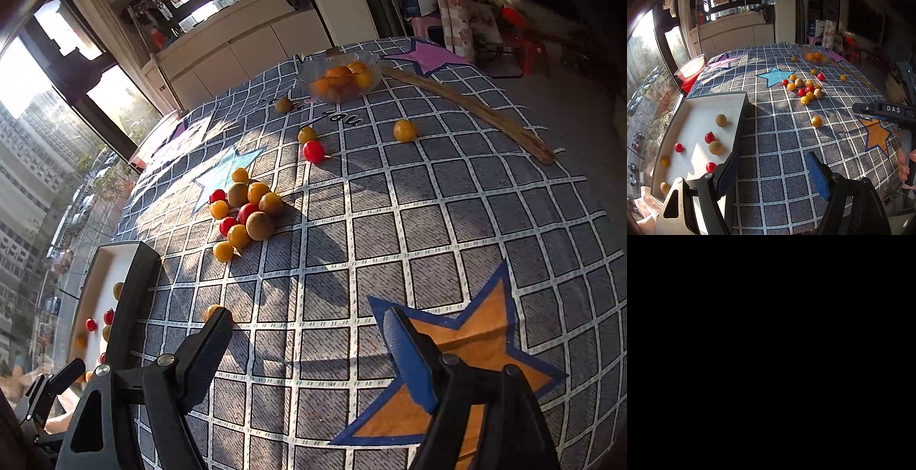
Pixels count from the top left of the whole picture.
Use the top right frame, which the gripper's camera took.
The straight-line distance between the white tray at (699, 112) and the lone yellow fruit at (816, 121) is 29.3cm.
As for the lone yellow fruit at (816, 121) and the red bucket at (688, 85), the farther away is the red bucket.
Looking through the camera, the white tray at (699, 112) is about 25.6cm away.
Straight-line distance, the red bucket at (688, 85) to the point at (794, 117): 116.3cm.
The distance from the camera to the point at (794, 117) is 23.6cm.
